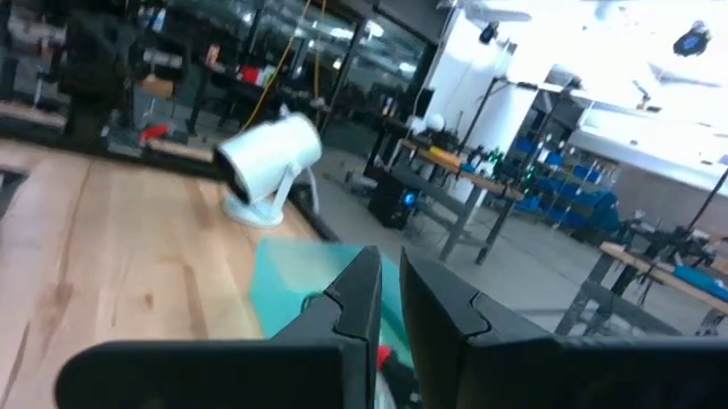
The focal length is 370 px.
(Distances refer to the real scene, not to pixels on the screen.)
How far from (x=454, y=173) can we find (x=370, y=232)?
941 millimetres

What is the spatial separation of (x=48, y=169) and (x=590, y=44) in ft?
18.606

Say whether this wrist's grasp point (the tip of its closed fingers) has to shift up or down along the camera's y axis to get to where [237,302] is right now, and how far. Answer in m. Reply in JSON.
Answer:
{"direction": "down", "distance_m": 0.092}

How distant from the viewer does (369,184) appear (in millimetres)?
4462

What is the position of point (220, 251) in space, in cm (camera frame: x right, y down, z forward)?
(-18.8, 6.5, 49.0)

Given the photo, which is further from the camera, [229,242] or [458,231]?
[458,231]

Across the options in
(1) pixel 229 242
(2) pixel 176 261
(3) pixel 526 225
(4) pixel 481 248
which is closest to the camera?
(2) pixel 176 261

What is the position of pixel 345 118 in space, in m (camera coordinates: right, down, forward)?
(-0.213, -1.062, 4.692)

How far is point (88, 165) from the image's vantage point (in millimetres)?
563

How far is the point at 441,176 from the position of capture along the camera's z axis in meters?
3.830

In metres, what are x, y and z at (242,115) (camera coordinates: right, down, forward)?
(-1.293, -0.947, 4.009)

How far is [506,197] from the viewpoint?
11.397ft

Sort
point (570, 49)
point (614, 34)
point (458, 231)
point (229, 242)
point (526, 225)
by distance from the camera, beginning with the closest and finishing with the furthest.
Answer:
point (229, 242) → point (458, 231) → point (614, 34) → point (570, 49) → point (526, 225)

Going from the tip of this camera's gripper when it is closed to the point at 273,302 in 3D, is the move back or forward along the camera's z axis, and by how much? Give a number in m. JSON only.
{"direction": "forward", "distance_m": 0.260}

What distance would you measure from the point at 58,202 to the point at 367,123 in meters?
4.468

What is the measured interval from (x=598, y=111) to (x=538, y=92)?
3.026 feet

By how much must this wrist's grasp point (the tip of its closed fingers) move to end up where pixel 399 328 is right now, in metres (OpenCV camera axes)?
(0.037, 0.140, 0.353)

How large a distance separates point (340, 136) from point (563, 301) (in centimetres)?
316.9

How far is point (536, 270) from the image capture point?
14.389ft

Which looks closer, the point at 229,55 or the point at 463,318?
the point at 463,318

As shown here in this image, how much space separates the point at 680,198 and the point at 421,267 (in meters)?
5.891

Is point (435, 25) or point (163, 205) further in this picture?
point (435, 25)

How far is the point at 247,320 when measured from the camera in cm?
38.5

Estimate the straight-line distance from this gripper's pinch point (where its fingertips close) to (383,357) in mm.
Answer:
278

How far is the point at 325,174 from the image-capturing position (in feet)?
15.550

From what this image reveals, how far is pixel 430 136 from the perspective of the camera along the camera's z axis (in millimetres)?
3854

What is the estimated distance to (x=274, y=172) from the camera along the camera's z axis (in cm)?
57.8
